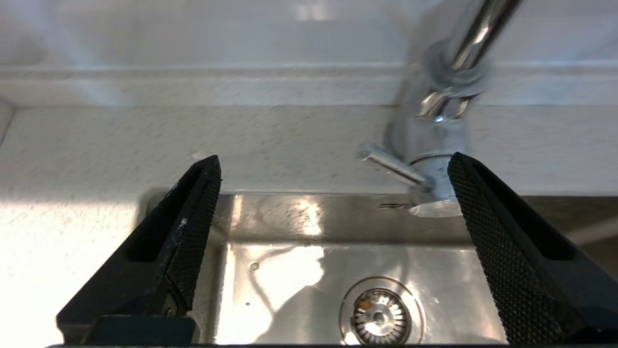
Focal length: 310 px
camera-to-spot at column 392, row 98 distance: 0.33 m
the spot at column 330, row 195 depth (from camera): 0.32 m
the spot at column 201, row 34 camera range: 0.26 m
the spot at column 392, row 98 distance from the spot at column 201, row 34: 0.20 m
est. distance the spot at column 484, row 209 to the spot at column 589, row 192: 0.31 m
distance from the spot at column 300, row 53 to the spot at column 330, row 195: 0.14 m
more remote of the spot at column 484, row 209 and the spot at column 589, row 192: the spot at column 589, row 192
the spot at column 300, row 53 camera range: 0.28 m
